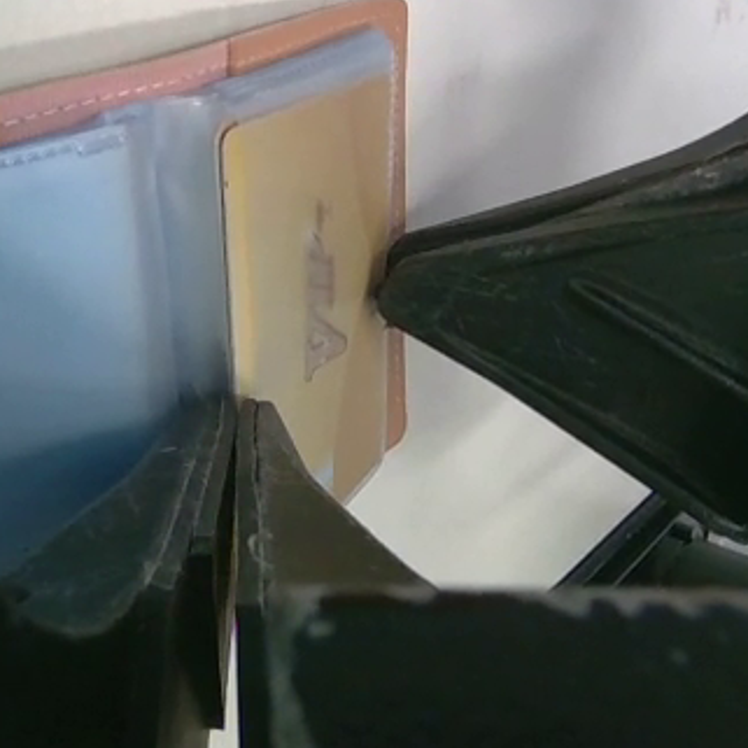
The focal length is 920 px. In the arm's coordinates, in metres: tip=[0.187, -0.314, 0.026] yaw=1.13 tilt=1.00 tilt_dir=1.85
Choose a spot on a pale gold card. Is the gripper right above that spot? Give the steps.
Pale gold card: pixel (308, 171)
Spot straight below the gripper: (165, 380)
Error right in the image ≈ 0.023 m
Error up in the image ≈ 0.036 m
Image right, in the arm's axes = (cos(yaw), sin(yaw)) = (cos(1.13), sin(1.13)) = (0.427, 0.904)
Image up, in the arm's axes = (-sin(yaw), cos(yaw)) = (-0.904, 0.427)
Move = error right * image right + error up * image up = 0.023 * (0.427, 0.904) + 0.036 * (-0.904, 0.427) = (-0.023, 0.036) m
Target = tip + move = (0.187, -0.314) + (-0.023, 0.036) = (0.164, -0.278) m
Length of the move = sqrt((-0.023)^2 + 0.036^2) = 0.043 m
Lined up (within 0.02 m)? 0.043 >= 0.02, so no
